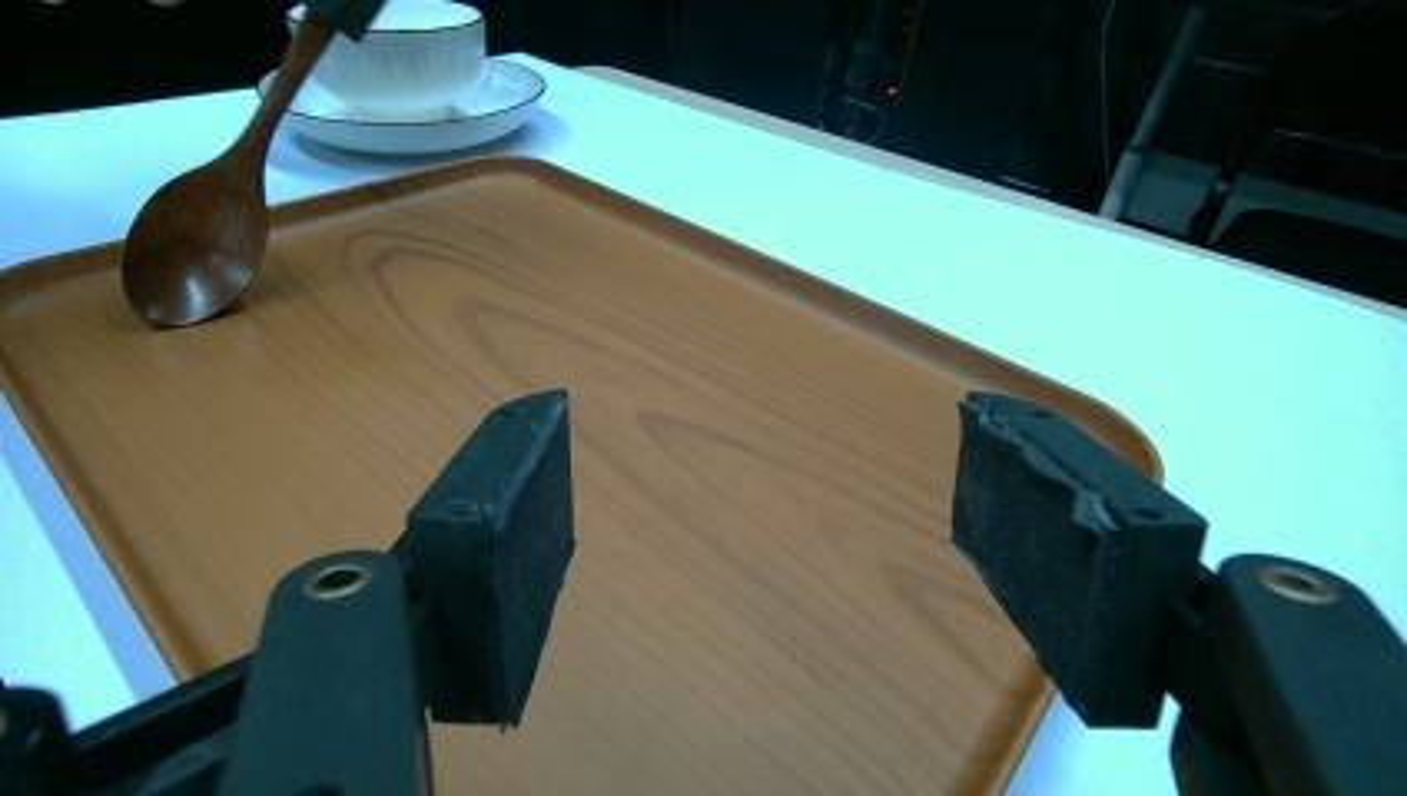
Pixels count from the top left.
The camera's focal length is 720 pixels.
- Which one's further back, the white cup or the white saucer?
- The white saucer.
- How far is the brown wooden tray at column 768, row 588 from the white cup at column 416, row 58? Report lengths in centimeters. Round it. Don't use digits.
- Thirty-nine centimetres.
